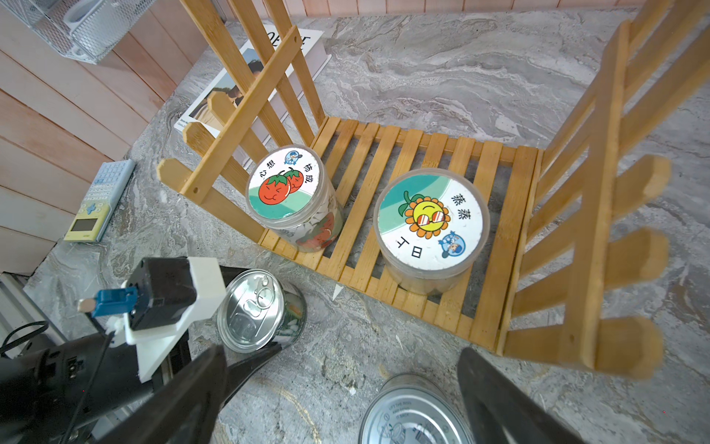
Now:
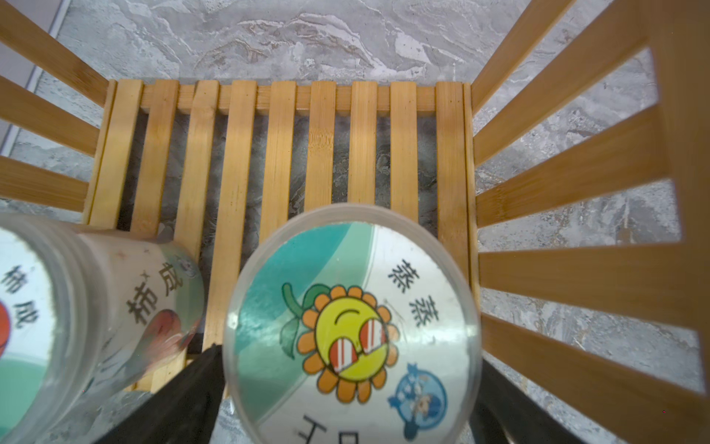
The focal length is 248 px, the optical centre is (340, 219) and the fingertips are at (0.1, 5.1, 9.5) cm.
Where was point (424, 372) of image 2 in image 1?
[457, 235]
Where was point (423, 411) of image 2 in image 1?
[452, 249]
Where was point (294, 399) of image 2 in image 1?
[398, 230]
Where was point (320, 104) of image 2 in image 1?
[434, 145]
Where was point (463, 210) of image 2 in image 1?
[518, 224]
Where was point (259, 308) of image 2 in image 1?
[392, 196]
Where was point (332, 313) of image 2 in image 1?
[422, 205]
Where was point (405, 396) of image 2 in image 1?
[446, 241]
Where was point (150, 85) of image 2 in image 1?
[343, 121]
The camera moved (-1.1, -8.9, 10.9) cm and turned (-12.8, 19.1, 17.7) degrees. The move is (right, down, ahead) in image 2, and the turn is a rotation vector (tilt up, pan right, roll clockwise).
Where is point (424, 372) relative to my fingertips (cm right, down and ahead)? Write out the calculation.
In image 1: (457, 235)
Lens distortion: small
With the camera's turn undone = (457, 235) rotated by (12.8, -19.1, -17.7) degrees = (360, 159)
Disparity in y = 159 - 372 = -213 px
Pixels from centre = 159 - 219 = -60 px
Depth = (focal length * move down - pixels from centre * move ahead) / disparity = (248 * (-8.9) - (-60) * 10.9) / (-213) = (-2207.2 - (-654)) / (-213) = -1553.2 / (-213) = 7.3 cm
Right of the camera ~ 2.5 cm
Down from the camera ~ 4.2 cm
From the fingertips = (right, down, depth) - fingertips = (2.5, 4.2, 7.3) - (0.1, 5.1, 9.5) = (2.4, -0.9, -2.2) cm
Would the fingertips close on that exact spot? maybe
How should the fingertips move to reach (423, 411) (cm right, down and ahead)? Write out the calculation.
In image 1: (452, 249)
Lens distortion: small
With the camera's turn undone = (452, 249) rotated by (12.8, -19.1, -17.7) degrees = (359, 173)
Disparity in y = 173 - 411 = -238 px
Pixels from centre = 173 - 219 = -46 px
Depth = (focal length * move down - pixels from centre * move ahead) / disparity = (248 * (-8.9) - (-46) * 10.9) / (-238) = (-2207.2 - (-501.4)) / (-238) = -1705.8 / (-238) = 7.2 cm
Right of the camera ~ 2.4 cm
Down from the camera ~ 5.2 cm
From the fingertips = (right, down, depth) - fingertips = (2.4, 5.2, 7.2) - (0.1, 5.1, 9.5) = (2.3, 0.1, -2.3) cm
Would the fingertips close on that exact spot? maybe
